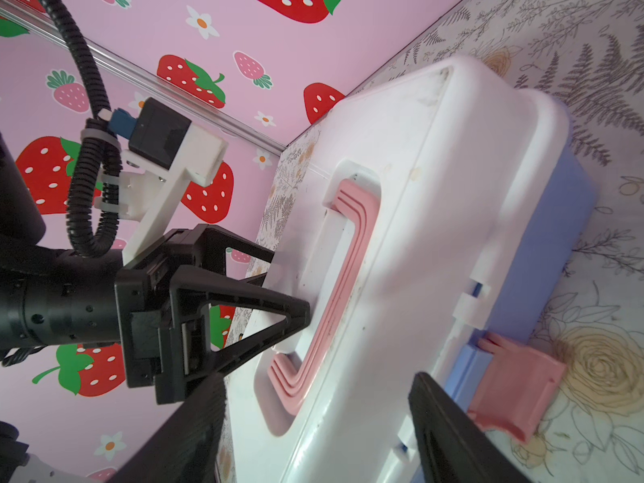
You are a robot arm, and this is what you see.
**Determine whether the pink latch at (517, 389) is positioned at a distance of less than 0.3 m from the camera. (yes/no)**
yes

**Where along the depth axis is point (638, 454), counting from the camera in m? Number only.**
0.126

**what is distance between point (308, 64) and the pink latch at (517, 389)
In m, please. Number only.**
0.560

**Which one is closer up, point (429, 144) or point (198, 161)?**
point (429, 144)

